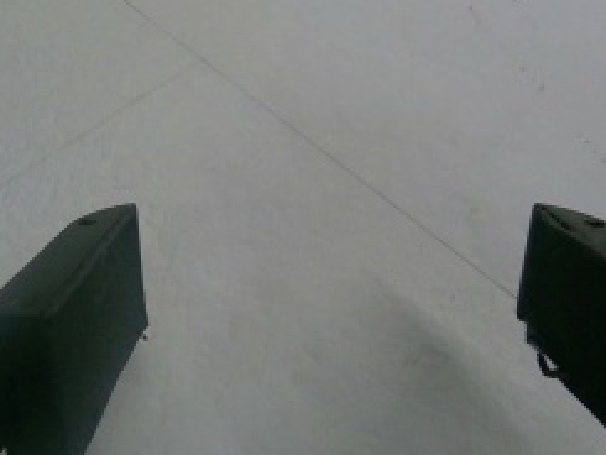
**Estimate the depth separation of the surface at column 320, row 166 relative to the surface at column 157, row 310.**
Looks like 25 millimetres.

**Based on this photo, what's the distance between the surface at column 384, row 25 and the surface at column 157, row 310?**
Estimated: 123 millimetres.

**Is it the case that the surface at column 317, row 401 is closer to the camera than the surface at column 384, row 25? True or false?**
True

**The surface at column 256, row 216 is how far from the camera?**
Its depth is about 141 millimetres.

